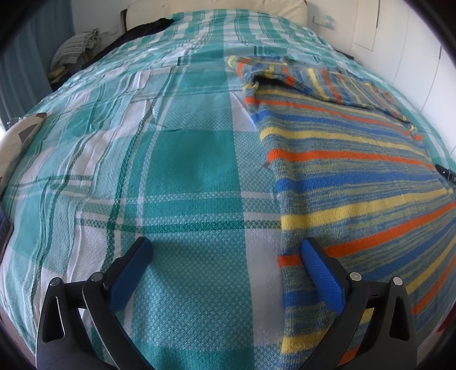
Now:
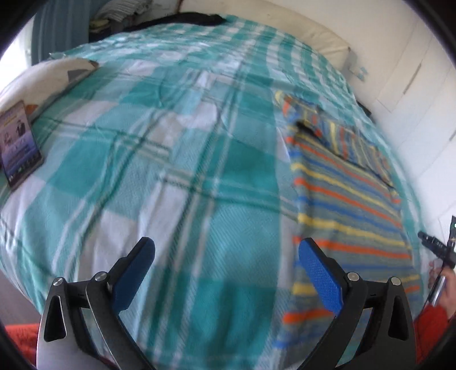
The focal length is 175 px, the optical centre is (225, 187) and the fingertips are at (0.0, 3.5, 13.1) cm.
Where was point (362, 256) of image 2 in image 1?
[403, 239]
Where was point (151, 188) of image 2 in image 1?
[73, 233]
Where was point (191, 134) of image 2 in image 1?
[113, 147]
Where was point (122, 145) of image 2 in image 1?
[49, 192]
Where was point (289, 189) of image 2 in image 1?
[261, 172]
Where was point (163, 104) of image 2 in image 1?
[93, 126]
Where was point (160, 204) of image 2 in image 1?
[83, 251]
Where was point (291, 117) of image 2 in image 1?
[248, 74]
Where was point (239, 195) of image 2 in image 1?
[172, 216]
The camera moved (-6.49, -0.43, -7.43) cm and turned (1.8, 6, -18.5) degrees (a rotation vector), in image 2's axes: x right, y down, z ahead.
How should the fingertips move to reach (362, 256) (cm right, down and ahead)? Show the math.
Same point in image 1: (403, 239)
Lens distortion: too large to triangulate
Depth by eye: about 16.6 cm
Right of the camera: about 18.1 cm
Down from the camera: about 9.1 cm
From the fingertips = (right, down, depth) - fingertips = (18.1, 9.1, 16.6) - (0.0, 3.5, 13.1) = (18.1, 5.6, 3.5) cm
Between the fingers? no
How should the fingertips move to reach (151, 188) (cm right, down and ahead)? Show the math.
Same point in image 1: (73, 233)
Lens distortion: too large to triangulate
Depth by eye: about 15.4 cm
Right of the camera: about -7.0 cm
Down from the camera: about 0.1 cm
From the fingertips = (right, down, depth) - fingertips = (-7.0, 0.1, 15.4) - (0.0, 3.5, 13.1) = (-7.0, -3.4, 2.3) cm
Between the fingers? no
